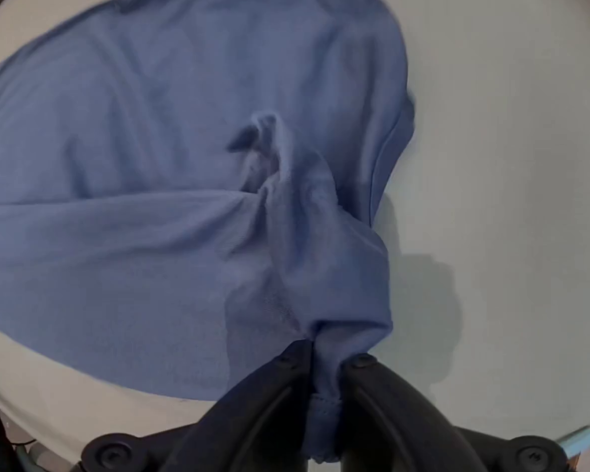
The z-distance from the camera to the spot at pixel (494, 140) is eighteen centimetres.
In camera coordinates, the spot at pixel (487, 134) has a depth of eighteen centimetres.
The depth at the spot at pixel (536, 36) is eighteen centimetres.
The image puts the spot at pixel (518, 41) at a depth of eighteen centimetres.
